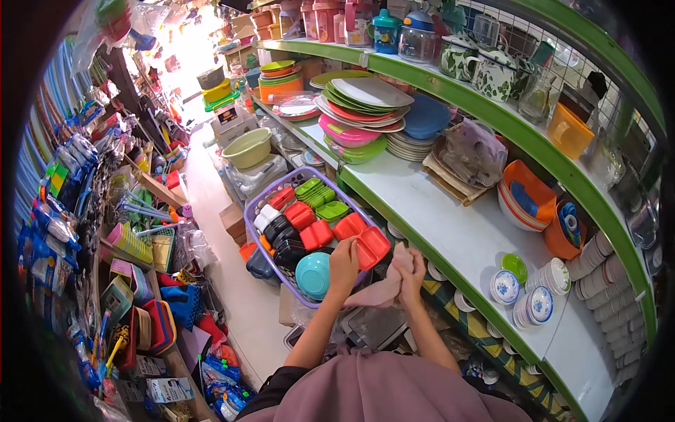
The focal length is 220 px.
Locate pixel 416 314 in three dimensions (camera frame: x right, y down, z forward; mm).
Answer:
(152, 220, 413)

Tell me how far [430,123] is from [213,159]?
163.3 centimetres

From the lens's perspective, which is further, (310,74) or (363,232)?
(310,74)

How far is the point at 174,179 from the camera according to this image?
1687 millimetres

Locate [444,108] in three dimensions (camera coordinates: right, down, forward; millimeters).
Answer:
(310, -328, 577)

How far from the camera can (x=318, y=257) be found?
2.115 feet

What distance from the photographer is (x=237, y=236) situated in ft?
4.969

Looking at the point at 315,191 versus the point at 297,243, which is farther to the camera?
the point at 315,191

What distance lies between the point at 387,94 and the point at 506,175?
1.538 feet

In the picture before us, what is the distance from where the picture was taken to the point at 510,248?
1.662 ft

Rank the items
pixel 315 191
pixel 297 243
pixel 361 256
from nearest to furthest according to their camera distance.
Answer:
1. pixel 361 256
2. pixel 297 243
3. pixel 315 191

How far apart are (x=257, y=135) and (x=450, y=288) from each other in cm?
102.0

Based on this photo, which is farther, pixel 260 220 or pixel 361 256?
pixel 260 220

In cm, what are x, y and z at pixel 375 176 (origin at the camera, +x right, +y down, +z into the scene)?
(9.2, -11.1, 66.3)

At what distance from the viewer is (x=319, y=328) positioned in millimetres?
389

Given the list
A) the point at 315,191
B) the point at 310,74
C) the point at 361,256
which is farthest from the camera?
the point at 310,74

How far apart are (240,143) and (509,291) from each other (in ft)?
3.932

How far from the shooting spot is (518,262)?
0.435 m

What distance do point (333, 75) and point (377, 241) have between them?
2.487ft

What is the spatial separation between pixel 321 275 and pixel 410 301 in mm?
265

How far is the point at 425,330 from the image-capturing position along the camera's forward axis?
0.392 meters

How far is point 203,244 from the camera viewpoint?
1.448 meters

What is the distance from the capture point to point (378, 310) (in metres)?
0.732
